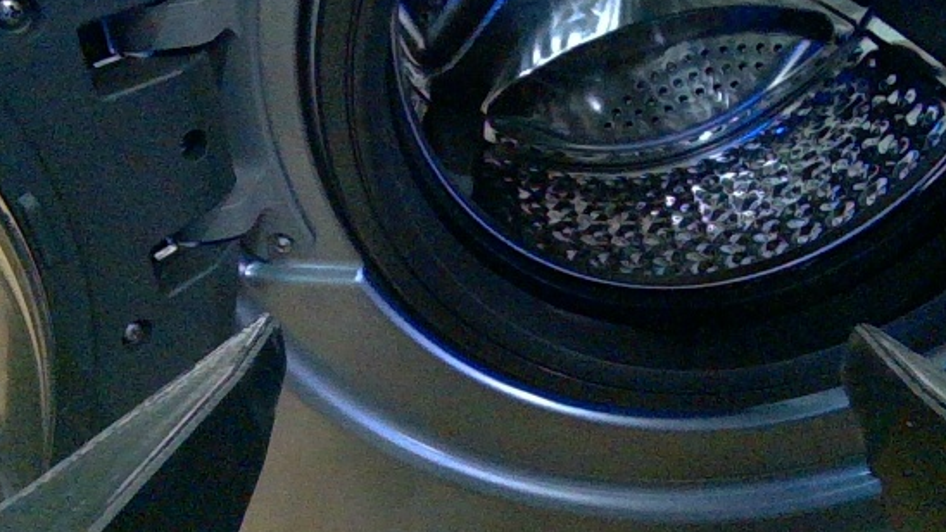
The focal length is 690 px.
**What's the distance between the gripper's fingertips and the dark hinge seen at x=183, y=50? Report lengths in meters. Round it.**
About 0.21 metres.

